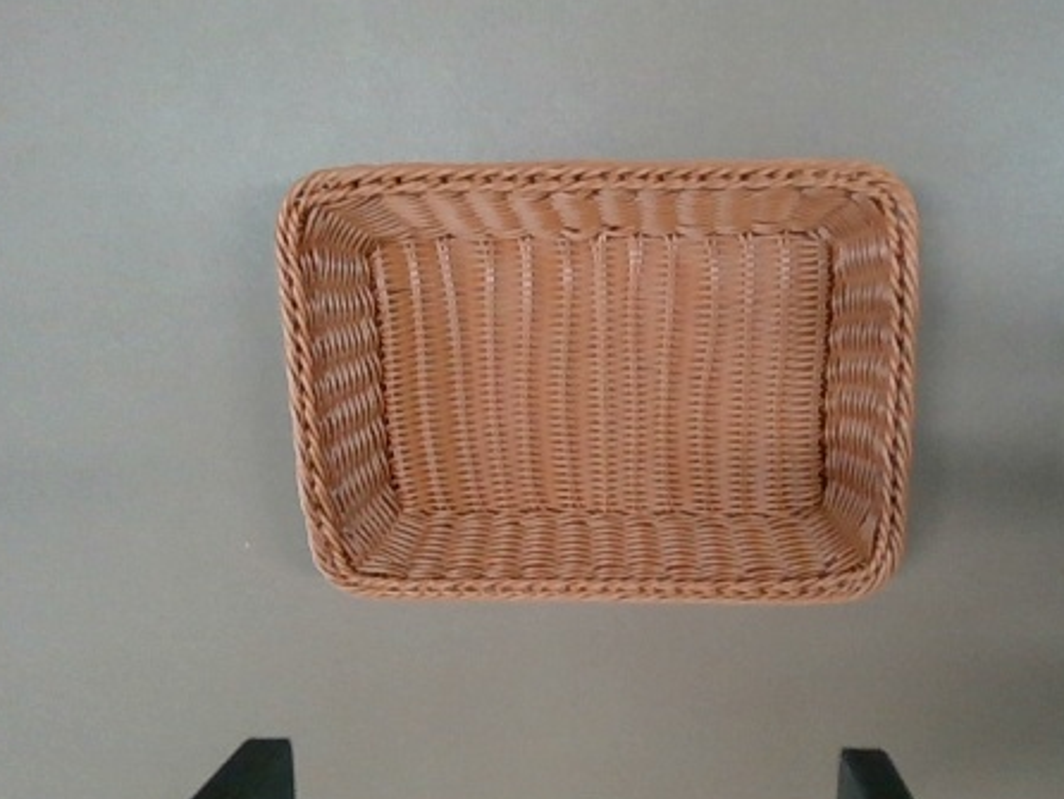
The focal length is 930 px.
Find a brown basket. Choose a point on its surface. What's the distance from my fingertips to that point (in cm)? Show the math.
Where the fingertips would meet: at (567, 798), depth ~ 16.4 cm
Brown basket: at (583, 380), depth ~ 57.2 cm
Forward = object depth - fingertip depth = 57.2 - 16.4 = 40.8 cm
Right of the fingertips ~ -1.6 cm
Down from the fingertips ~ -10.5 cm
Straight-line distance = sqrt(forward**2 + right**2 + down**2) = sqrt(40.8**2 + (-1.6)**2 + (-10.5)**2) = 42.2 cm
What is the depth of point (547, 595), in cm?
54.6
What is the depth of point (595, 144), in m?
0.54
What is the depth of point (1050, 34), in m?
0.52
